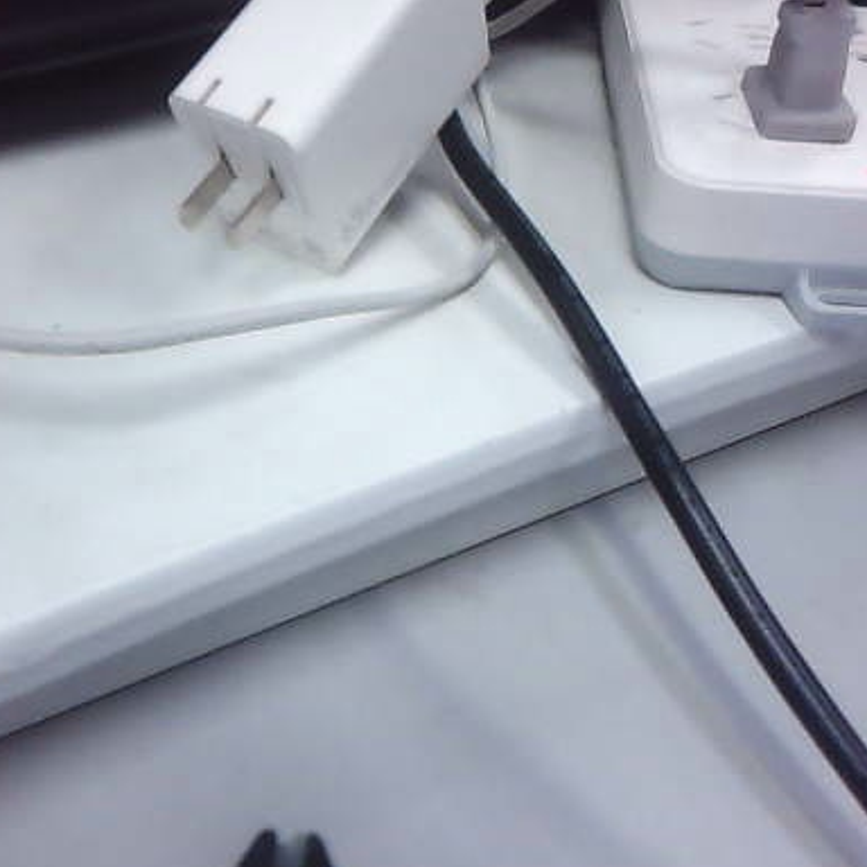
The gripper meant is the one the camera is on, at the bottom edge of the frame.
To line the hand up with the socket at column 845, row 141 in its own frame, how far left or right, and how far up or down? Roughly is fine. It's 11 centimetres right and 3 centimetres up in the gripper's frame.
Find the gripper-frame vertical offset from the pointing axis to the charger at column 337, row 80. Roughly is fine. You'd move 4 centimetres up.
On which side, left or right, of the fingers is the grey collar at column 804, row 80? Right, as far as I can tell.
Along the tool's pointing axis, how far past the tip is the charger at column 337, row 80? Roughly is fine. Estimated 14 centimetres.
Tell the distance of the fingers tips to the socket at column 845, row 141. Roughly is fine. Approximately 19 centimetres.
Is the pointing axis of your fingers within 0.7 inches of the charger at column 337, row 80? No.
